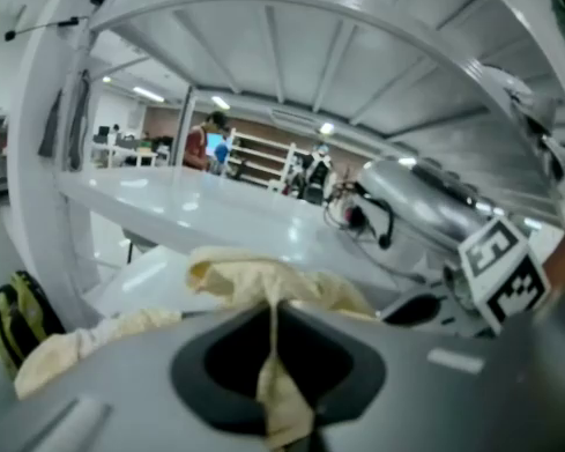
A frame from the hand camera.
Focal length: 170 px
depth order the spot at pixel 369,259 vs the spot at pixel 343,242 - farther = spot at pixel 343,242
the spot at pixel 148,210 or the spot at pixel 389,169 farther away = spot at pixel 389,169
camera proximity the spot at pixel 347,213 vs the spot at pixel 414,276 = spot at pixel 414,276
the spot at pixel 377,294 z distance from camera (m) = 0.26
